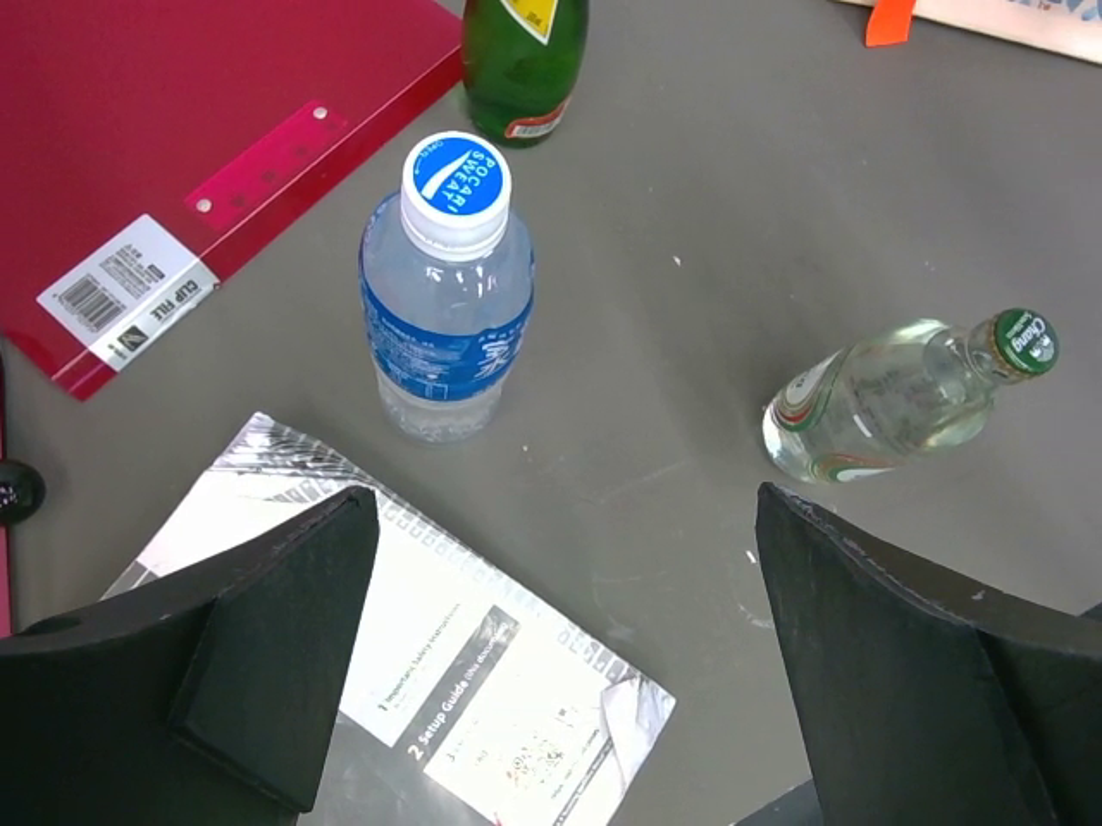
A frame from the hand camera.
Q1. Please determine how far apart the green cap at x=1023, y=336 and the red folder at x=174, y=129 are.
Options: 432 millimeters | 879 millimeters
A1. 432 millimeters

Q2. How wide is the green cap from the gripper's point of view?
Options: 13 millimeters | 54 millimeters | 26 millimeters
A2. 26 millimeters

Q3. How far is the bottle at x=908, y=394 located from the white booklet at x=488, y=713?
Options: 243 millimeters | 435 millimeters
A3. 243 millimeters

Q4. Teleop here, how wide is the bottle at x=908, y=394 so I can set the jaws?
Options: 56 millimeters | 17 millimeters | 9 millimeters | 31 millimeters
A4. 56 millimeters

